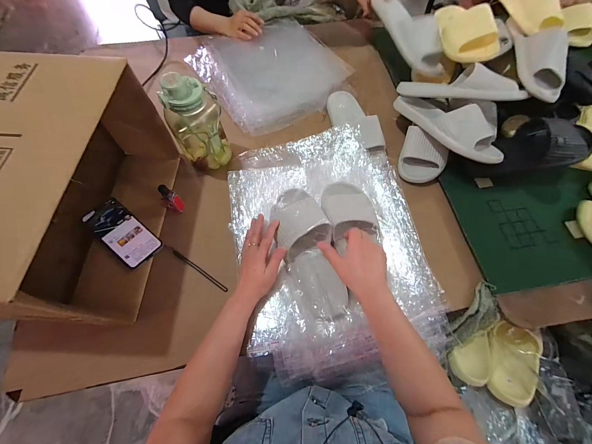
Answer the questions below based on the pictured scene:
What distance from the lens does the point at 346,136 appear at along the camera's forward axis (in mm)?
617

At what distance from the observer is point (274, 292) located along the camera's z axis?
499mm

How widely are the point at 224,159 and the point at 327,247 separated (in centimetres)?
34.6

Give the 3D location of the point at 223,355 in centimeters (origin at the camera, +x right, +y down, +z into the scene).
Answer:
(-11.9, 21.9, 41.7)

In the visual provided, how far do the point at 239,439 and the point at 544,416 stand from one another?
60.3 centimetres

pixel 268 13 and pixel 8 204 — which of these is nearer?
pixel 8 204

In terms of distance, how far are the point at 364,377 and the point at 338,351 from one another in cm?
11.8

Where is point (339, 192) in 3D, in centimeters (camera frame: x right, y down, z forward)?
(9.4, -6.3, 54.5)

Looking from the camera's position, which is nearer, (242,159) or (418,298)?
(418,298)

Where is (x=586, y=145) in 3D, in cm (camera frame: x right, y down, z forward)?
(60.9, -16.1, 53.2)

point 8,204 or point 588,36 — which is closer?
point 8,204

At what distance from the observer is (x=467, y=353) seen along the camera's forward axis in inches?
20.85

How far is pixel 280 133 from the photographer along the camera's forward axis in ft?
2.183

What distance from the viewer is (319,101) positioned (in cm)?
72.5

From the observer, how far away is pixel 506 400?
0.518 metres

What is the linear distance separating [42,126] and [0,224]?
0.163 metres

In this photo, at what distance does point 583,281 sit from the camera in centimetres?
51.5

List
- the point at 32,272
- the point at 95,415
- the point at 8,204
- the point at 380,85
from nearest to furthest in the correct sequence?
the point at 8,204 < the point at 32,272 < the point at 380,85 < the point at 95,415

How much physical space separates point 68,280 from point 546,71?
108.3 centimetres

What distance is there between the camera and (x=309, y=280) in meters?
0.474

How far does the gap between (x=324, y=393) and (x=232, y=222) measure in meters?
0.369

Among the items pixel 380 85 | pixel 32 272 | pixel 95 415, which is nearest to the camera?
pixel 32 272

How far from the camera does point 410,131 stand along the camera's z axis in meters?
0.617
